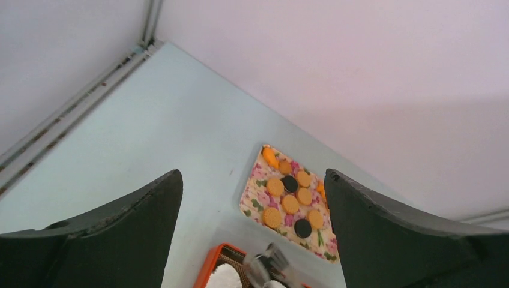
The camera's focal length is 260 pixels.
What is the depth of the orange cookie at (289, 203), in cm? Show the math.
Physical span: about 4.7 cm
Endpoints: (284, 196), (295, 212)
Span in pixels = sqrt((295 - 284)^2 + (212 - 196)^2) = 19 px
Depth = focal length * physical span / span in pixels = 260 * 4.7 / 19 = 64.3 cm
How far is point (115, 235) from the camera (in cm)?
7.9
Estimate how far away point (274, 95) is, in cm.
74.6
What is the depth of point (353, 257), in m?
0.11
